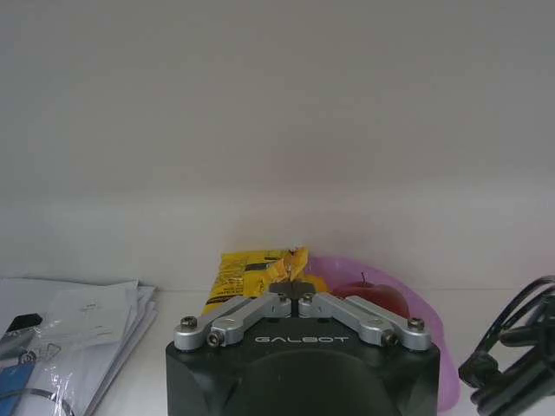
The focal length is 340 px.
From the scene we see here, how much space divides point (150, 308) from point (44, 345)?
0.387ft

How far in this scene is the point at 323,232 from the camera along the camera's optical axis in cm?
42.1

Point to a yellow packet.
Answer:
(247, 271)

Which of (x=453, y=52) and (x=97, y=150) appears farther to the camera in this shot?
(x=97, y=150)

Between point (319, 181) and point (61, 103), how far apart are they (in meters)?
0.301

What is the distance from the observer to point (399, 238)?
16.26 inches

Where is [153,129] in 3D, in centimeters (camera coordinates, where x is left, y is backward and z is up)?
(13.4, -37.6, 9.0)

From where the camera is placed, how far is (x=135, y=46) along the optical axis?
0.338m

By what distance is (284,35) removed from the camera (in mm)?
322

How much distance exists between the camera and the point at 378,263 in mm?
430

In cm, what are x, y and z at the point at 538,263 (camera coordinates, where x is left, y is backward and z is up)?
(-32.2, -40.9, -6.5)

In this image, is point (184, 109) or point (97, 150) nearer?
point (184, 109)

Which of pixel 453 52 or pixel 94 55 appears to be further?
pixel 94 55

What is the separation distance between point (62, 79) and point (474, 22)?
1.350 ft

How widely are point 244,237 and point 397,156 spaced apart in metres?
0.207

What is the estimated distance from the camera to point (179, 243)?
0.443 m

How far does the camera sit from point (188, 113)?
0.365m

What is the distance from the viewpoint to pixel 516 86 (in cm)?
32.4
